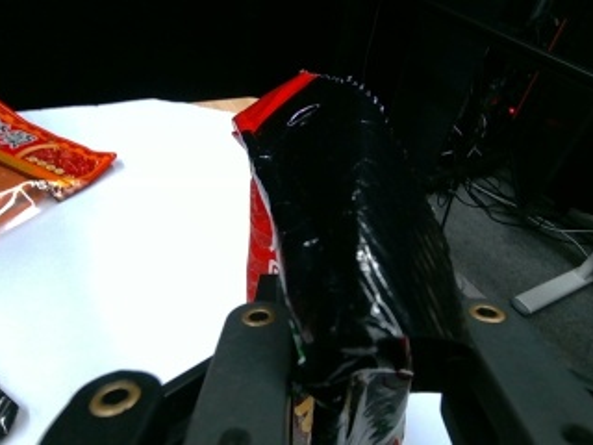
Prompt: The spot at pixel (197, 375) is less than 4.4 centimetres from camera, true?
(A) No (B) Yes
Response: (A)

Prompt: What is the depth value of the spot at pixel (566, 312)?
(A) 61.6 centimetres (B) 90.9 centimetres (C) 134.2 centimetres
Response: (C)

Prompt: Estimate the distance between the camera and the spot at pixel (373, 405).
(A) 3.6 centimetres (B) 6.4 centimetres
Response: (B)

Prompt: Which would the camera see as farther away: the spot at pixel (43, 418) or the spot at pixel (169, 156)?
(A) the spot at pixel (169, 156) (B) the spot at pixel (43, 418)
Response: (A)

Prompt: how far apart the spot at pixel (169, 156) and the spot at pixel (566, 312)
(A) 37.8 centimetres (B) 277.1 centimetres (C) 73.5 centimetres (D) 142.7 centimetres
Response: (D)

